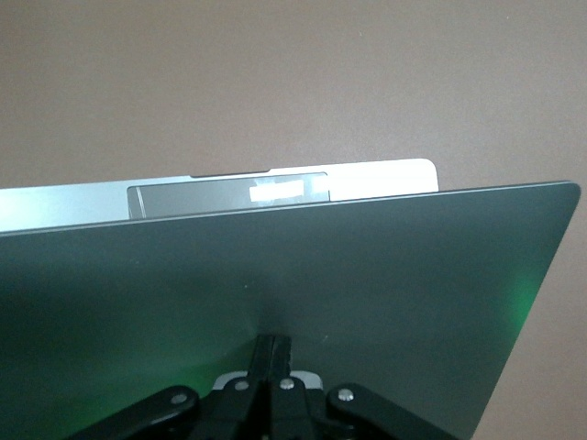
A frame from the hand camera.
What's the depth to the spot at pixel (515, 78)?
roughly 0.293 m
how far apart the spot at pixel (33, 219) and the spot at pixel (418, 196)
roughly 0.232 m
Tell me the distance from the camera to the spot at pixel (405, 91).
roughly 0.276 m
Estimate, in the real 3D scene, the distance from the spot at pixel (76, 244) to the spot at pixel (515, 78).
roughly 0.335 m
